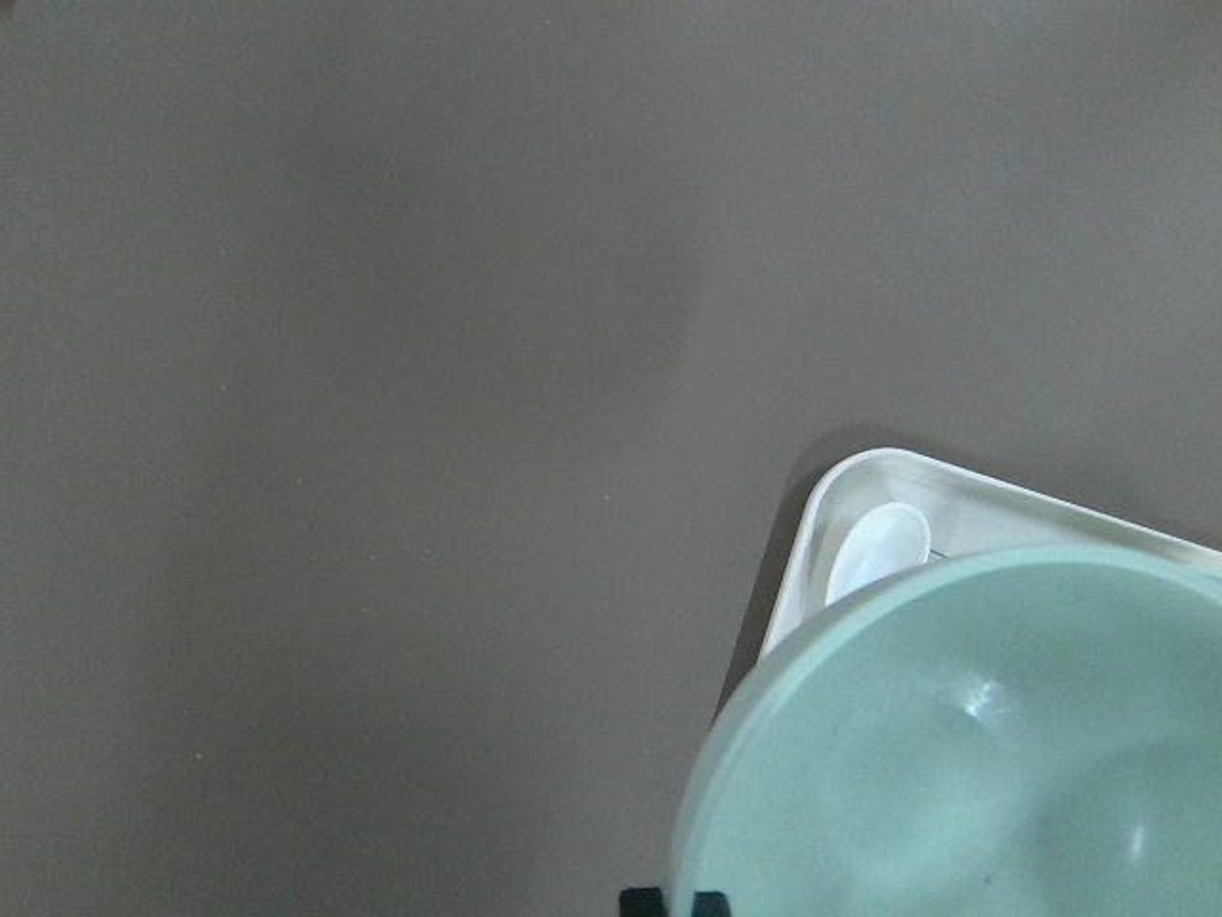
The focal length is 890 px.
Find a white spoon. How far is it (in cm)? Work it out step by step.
Position in the image: (888, 539)
Opposite edges: (833, 563), (927, 523)
Size in the image = sqrt((927 - 833)^2 + (563 - 523)^2) = 102 px
Physical size: about 4.0 cm
Depth = focal length * physical size / size in the image = 890 * 4.0 / 102 = 34.9 cm
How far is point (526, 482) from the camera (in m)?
0.357
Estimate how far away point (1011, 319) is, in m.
0.380
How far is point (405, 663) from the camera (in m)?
0.355
